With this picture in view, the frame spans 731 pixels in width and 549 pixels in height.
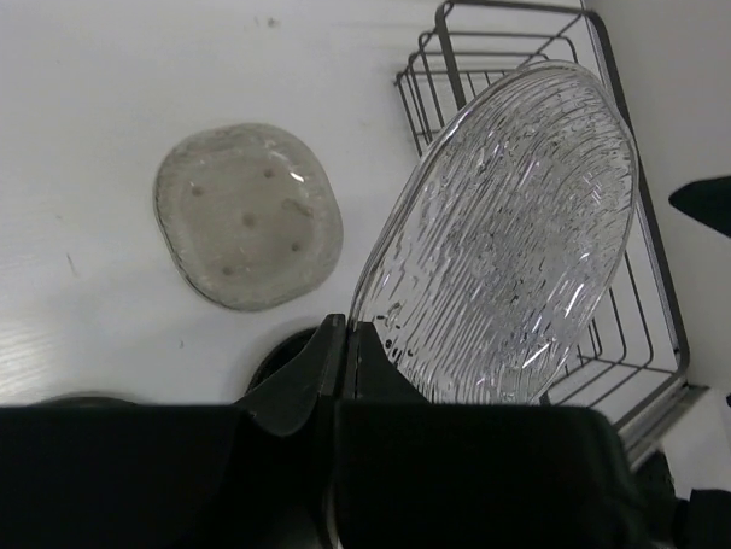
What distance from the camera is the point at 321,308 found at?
40.9cm

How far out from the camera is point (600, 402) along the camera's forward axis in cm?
60.8

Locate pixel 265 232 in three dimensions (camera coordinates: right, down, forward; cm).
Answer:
(-8.2, -3.5, 39.1)

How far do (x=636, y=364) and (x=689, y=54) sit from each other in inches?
17.75

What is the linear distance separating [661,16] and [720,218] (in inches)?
25.70

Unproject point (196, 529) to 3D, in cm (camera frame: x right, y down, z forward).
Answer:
(-1.3, 1.9, 3.5)

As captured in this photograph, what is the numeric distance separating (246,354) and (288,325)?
1.64 inches

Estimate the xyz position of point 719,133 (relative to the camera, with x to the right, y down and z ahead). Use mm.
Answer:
(505, -201, 665)

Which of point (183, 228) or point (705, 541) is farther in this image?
point (705, 541)

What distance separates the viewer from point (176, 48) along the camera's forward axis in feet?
1.211

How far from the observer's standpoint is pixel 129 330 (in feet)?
1.079

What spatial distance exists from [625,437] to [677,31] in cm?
58.3

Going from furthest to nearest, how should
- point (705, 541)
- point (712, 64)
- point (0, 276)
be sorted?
point (712, 64)
point (705, 541)
point (0, 276)

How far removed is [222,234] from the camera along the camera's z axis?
0.371 metres

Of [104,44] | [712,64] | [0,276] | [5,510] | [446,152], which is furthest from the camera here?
[712,64]

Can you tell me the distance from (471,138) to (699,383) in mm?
844

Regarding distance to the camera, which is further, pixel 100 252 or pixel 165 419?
pixel 100 252

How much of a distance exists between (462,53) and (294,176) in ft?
0.891

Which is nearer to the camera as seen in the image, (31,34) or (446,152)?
(446,152)

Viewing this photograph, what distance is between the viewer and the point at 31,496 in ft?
0.100

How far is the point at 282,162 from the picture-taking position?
40.6 cm

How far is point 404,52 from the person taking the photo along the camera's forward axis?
495mm

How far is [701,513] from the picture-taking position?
1.683ft
